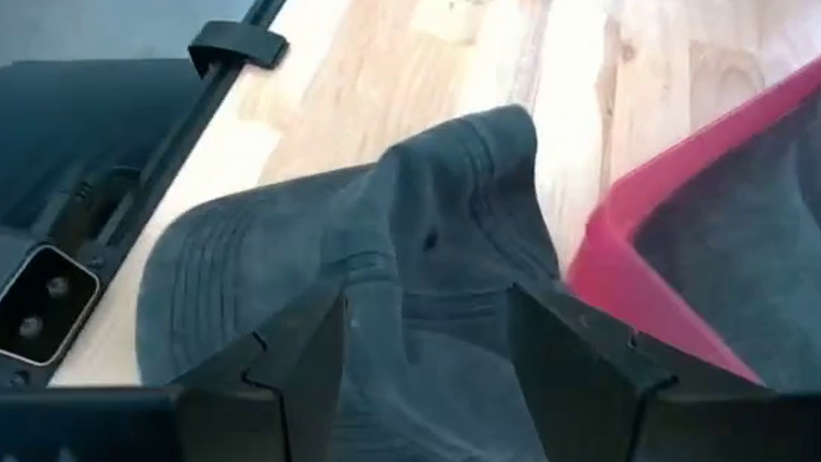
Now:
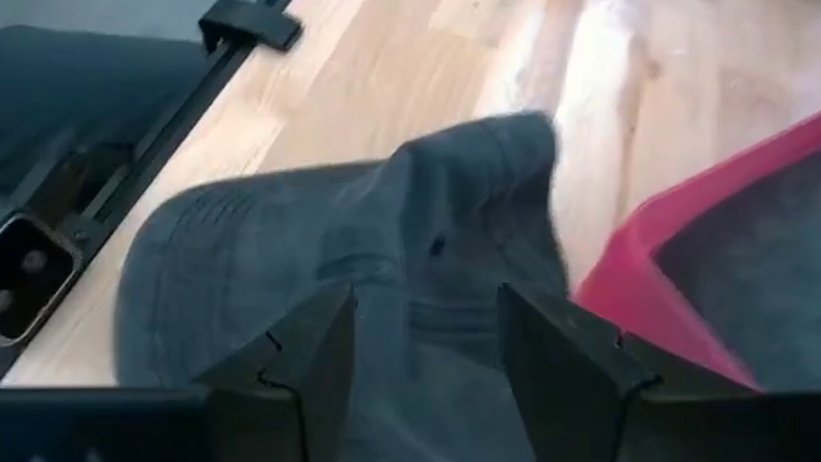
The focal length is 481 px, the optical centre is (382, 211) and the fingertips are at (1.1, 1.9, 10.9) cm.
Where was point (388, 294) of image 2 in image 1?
[385, 288]
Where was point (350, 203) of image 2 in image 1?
[344, 208]
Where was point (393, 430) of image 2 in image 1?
[399, 410]
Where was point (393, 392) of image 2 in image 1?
[395, 376]
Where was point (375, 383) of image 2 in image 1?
[377, 370]
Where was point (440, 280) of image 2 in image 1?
[435, 271]
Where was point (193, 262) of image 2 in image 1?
[203, 275]
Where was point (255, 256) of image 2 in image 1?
[260, 265]
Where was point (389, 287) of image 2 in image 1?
[385, 282]
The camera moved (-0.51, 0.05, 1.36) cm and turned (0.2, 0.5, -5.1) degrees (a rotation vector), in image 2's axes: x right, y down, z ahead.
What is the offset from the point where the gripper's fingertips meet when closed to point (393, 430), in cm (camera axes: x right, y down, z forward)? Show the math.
Match in image 1: (399, 410)
Lens distortion: small
Corrected for the turn = (399, 410) rotated by (-0.2, -0.5, 5.1) degrees = (377, 412)
Disparity in y = 412 − 430 = -18 px
Pixels from centre = 412 − 211 = 201 px
Depth = (focal length × move down − pixels from centre × move ahead) / disparity = (481 × 0.05 − 201 × 1.36) / (-18) = (24.05 − 273.36) / (-18) = -249.31 / (-18) = 13.9 cm
Right of the camera = (x − centre x) × depth / focal length = (393 − 382) × 13.9 / 481 = 0.3 cm
Down from the camera = (y − centre y) × depth / focal length = (430 − 211) × 13.9 / 481 = 6.3 cm
From the fingertips = (right, down, depth) − fingertips = (0.3, 6.3, 13.9) − (1.1, 1.9, 10.9) = (-0.8, 4.4, 3.0) cm
Between the fingers? no
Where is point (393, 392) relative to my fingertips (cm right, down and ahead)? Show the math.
Match in image 1: (395, 376)
Lens distortion: small
Corrected for the turn = (395, 376) rotated by (-0.2, -0.5, 5.1) degrees = (376, 378)
Disparity in x = 376 − 393 = -17 px
Pixels from centre = 376 − 382 = -6 px
Depth = (focal length × move right − pixels from centre × move ahead) / disparity = (481 × (-0.51) − (-6) × 1.36) / (-17) = (-245.31 − (-8.16)) / (-17) = -237.15 / (-17) = 14.0 cm
Right of the camera = (x − centre x) × depth / focal length = (393 − 382) × 14.0 / 481 = 0.3 cm
Down from the camera = (y − centre y) × depth / focal length = (392 − 211) × 14.0 / 481 = 5.3 cm
From the fingertips = (right, down, depth) − fingertips = (0.3, 5.3, 14.0) − (1.1, 1.9, 10.9) = (-0.8, 3.4, 3.1) cm
Between the fingers? no
